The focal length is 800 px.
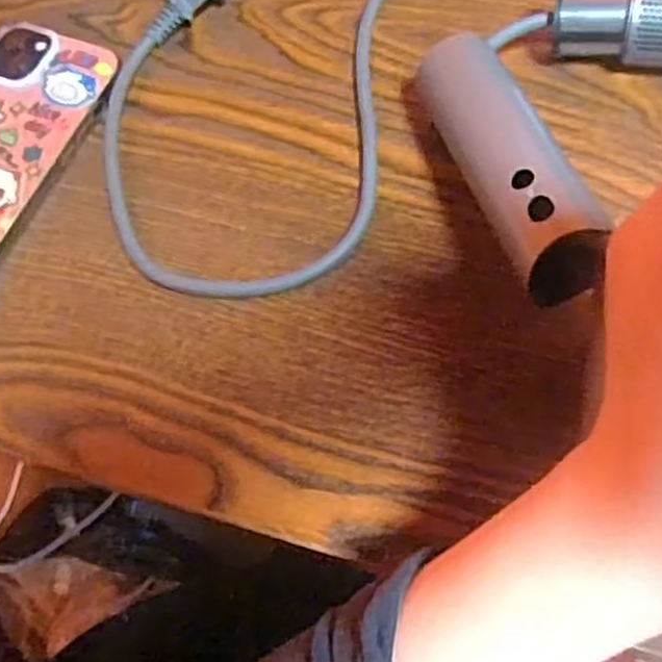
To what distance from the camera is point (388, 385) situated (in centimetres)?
32.3

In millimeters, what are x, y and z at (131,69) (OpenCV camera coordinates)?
(-96, -127, 393)

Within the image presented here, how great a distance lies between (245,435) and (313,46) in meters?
0.195

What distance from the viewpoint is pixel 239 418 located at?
0.326 m

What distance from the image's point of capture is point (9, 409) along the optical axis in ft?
1.134

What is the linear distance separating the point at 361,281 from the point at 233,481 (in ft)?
0.314

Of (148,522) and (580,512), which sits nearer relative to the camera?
(580,512)

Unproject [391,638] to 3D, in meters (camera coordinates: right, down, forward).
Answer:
(0.018, 0.087, 0.231)

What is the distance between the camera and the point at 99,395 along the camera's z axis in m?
0.341

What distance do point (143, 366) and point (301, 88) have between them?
0.151 m

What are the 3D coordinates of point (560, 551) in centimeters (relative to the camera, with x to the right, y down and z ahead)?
(5.6, 5.4, 19.5)

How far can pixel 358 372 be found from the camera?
32.7 cm

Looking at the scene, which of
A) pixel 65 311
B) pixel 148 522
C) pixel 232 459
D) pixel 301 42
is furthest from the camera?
pixel 148 522

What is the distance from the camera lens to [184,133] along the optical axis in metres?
0.380

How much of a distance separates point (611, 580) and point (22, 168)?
1.008 ft

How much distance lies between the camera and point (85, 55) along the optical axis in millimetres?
392

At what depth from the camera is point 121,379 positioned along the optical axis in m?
0.341

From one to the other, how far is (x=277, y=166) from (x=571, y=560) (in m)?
0.235

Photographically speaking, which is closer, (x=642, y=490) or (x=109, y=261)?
(x=642, y=490)

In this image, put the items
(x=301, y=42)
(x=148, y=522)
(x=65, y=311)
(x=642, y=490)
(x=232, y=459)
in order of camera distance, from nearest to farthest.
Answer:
(x=642, y=490), (x=232, y=459), (x=65, y=311), (x=301, y=42), (x=148, y=522)

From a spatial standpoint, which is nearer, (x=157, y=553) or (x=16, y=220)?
(x=16, y=220)

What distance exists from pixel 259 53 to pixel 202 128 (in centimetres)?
5.0

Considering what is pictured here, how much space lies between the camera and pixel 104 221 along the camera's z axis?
0.366 meters
